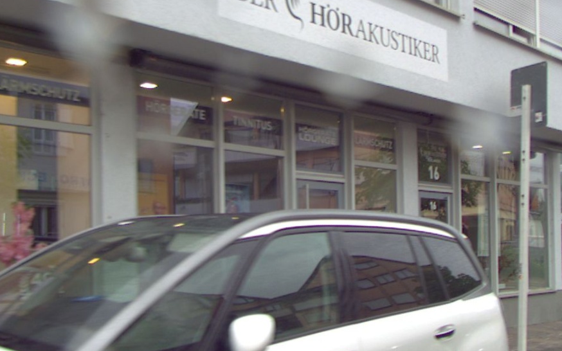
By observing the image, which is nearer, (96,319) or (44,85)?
(96,319)

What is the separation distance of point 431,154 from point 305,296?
7.32m

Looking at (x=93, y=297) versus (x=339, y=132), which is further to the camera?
(x=339, y=132)

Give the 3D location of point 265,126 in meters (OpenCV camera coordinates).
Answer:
(-0.19, -0.56, 7.93)

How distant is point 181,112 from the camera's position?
711 centimetres

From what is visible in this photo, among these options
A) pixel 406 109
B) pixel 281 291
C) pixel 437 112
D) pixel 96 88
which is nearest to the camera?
pixel 281 291

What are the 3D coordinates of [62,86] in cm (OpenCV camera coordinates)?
(-213, -83, 617)

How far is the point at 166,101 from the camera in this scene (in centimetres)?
825

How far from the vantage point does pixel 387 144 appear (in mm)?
9747

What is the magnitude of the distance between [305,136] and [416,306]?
5.12m

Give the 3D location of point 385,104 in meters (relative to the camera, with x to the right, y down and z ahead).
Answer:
(1.40, -0.91, 8.96)

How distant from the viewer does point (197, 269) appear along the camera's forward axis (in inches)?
102

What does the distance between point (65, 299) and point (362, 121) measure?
24.2 feet

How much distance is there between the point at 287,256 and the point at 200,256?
789 mm

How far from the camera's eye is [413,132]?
10.0 metres

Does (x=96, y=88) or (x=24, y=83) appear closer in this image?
(x=24, y=83)

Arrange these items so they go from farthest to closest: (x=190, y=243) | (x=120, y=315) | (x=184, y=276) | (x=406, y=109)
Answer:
(x=406, y=109), (x=120, y=315), (x=190, y=243), (x=184, y=276)

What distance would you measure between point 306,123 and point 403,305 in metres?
5.15

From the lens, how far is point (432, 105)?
9516 mm

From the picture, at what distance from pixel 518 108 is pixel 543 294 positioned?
22.7 ft

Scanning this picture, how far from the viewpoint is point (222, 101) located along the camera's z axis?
8.74 m

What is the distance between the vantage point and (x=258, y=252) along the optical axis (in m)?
2.81

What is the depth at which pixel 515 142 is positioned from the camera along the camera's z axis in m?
12.4
